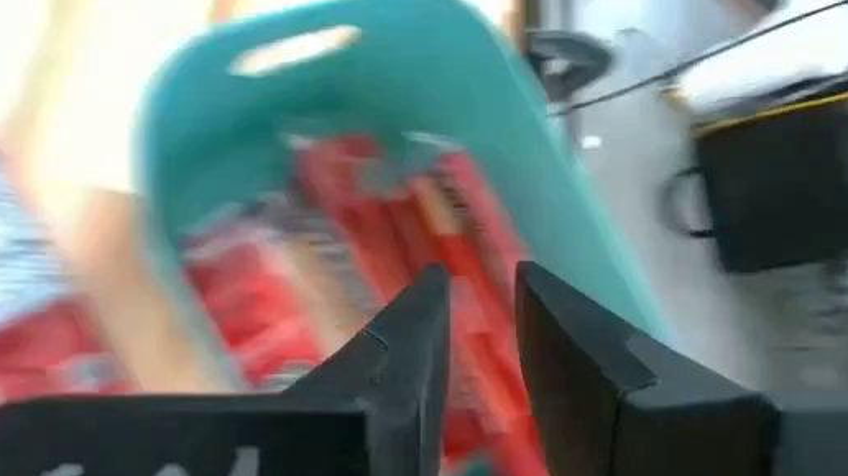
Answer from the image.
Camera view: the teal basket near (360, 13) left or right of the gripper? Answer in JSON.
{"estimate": "left"}

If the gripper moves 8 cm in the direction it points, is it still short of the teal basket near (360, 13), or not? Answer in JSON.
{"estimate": true}

